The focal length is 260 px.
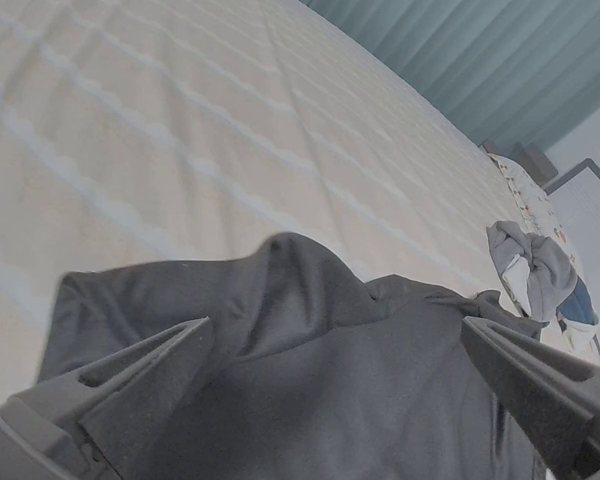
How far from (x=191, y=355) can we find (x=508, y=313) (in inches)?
14.79

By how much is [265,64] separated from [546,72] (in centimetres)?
161.2

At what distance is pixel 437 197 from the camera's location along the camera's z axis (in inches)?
16.66

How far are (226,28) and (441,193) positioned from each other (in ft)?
1.619

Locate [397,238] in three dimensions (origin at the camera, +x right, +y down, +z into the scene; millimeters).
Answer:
(114, 0, 294)

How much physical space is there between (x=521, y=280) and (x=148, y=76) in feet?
2.081

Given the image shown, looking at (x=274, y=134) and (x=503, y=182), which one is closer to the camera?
(x=274, y=134)

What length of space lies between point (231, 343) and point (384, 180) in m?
0.292

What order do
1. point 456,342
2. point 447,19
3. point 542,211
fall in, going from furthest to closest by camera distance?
point 447,19, point 542,211, point 456,342

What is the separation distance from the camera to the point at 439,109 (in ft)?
3.995

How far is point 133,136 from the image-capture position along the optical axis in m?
0.184

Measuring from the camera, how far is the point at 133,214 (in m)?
0.162

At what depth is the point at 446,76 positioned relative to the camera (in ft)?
3.502

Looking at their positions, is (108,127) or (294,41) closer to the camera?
(108,127)

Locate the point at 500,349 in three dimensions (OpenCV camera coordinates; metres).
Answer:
(0.061, 0.037, 0.065)

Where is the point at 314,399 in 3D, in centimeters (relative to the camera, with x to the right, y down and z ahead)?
(0.7, 10.6, 16.1)

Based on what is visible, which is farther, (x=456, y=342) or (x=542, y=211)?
(x=542, y=211)

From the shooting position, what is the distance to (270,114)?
0.942 feet

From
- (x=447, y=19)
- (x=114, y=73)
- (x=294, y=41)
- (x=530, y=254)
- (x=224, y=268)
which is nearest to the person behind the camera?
(x=224, y=268)

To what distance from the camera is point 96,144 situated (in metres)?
0.164

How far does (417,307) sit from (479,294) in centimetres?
11.6

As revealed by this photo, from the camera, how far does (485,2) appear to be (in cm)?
71.3

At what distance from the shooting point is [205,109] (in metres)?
0.238
